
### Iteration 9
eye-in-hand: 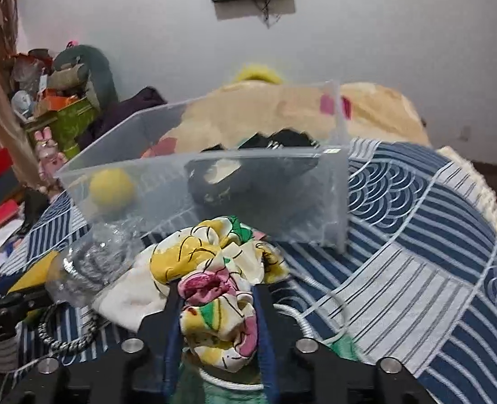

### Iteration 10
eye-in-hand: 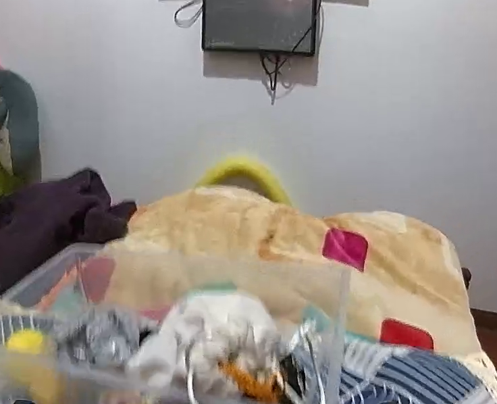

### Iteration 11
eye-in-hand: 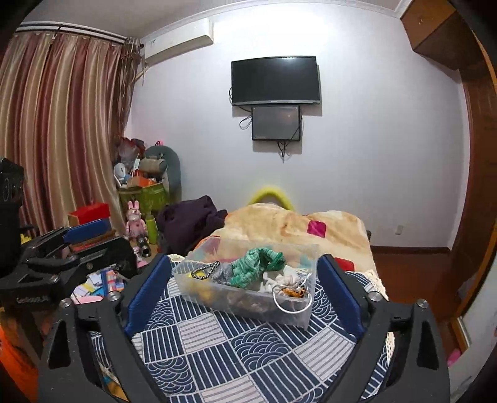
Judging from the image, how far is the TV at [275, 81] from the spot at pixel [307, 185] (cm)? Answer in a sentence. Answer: The TV at [275, 81] and the spot at pixel [307, 185] are 91.5 cm apart.
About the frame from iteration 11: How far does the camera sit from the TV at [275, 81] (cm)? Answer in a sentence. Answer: The camera is separated from the TV at [275, 81] by 129.4 cm.
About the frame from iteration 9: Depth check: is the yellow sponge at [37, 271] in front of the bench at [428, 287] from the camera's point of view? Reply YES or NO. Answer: NO
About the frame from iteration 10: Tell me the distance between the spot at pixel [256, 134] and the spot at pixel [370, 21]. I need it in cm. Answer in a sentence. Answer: The straight-line distance between the spot at pixel [256, 134] and the spot at pixel [370, 21] is 61.0 cm.
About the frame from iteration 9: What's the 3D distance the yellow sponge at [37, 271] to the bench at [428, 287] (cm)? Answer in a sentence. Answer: The distance of the yellow sponge at [37, 271] from the bench at [428, 287] is about 29.0 cm.
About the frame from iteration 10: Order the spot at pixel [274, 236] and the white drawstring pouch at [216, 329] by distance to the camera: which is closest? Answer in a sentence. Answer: Measured from the camera, the closer of the spot at pixel [274, 236] and the white drawstring pouch at [216, 329] is the white drawstring pouch at [216, 329].
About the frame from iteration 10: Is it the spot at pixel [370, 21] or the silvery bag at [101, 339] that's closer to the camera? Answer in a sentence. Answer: Of the spot at pixel [370, 21] and the silvery bag at [101, 339], the one in front from the camera's view is the silvery bag at [101, 339].
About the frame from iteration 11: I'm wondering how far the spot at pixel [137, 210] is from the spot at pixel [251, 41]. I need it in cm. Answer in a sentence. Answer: Going straight from the spot at pixel [251, 41] to the spot at pixel [137, 210] covers 171.2 cm.
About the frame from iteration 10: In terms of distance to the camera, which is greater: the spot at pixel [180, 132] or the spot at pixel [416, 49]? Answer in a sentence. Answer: Given the spot at pixel [180, 132] and the spot at pixel [416, 49], the farther one from the lens is the spot at pixel [180, 132].
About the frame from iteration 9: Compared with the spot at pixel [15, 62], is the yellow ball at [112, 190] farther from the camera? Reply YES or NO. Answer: NO
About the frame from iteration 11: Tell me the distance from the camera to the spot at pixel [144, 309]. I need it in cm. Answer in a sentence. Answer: From the lens, the spot at pixel [144, 309] is about 7.6 cm away.
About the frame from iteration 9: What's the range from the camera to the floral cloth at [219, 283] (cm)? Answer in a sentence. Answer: From the lens, the floral cloth at [219, 283] is about 11.3 cm away.
